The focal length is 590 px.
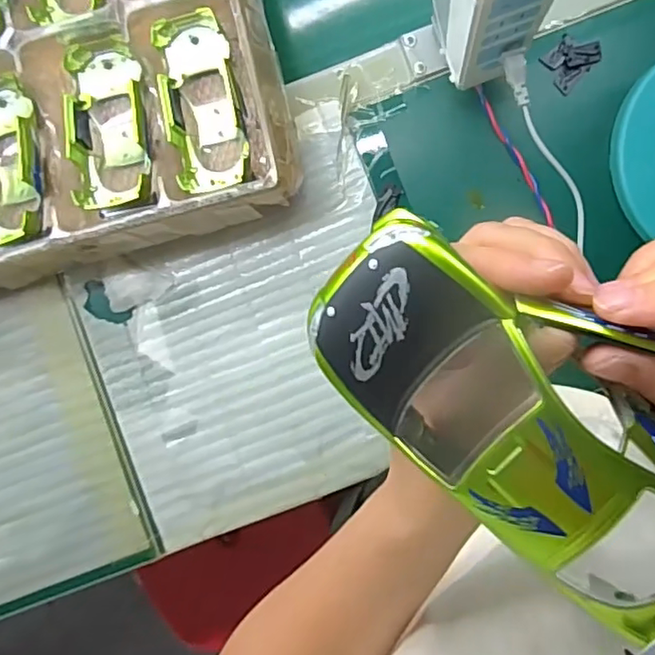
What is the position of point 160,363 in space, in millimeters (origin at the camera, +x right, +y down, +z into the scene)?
(-140, 24, 548)

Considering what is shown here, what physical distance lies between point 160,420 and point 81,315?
0.114 metres

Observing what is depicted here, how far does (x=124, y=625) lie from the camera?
1.708m

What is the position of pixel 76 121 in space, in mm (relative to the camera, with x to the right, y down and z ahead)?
(-186, -158, 449)

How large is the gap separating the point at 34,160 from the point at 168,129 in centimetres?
11.1

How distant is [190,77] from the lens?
0.439 meters

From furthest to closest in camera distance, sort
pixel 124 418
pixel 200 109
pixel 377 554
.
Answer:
pixel 124 418 → pixel 200 109 → pixel 377 554

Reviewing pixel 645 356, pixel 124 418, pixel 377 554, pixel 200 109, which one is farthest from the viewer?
pixel 124 418

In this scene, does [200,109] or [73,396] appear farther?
[73,396]

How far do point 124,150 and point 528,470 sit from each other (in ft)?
1.368

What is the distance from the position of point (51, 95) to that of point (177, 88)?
10.7 cm

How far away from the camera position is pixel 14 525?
594 mm

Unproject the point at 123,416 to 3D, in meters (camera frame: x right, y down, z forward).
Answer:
(-0.171, 0.068, 0.562)

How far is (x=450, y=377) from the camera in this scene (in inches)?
7.31

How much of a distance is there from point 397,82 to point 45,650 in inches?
64.20

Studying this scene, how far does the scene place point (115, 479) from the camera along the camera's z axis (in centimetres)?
57.5

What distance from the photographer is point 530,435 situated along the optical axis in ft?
0.464

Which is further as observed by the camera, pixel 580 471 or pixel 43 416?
pixel 43 416

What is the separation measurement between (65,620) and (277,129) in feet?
5.165

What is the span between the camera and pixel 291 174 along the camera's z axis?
1.396 ft

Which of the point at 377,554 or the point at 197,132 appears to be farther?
the point at 197,132

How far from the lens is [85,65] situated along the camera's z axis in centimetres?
45.1

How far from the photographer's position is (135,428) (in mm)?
560
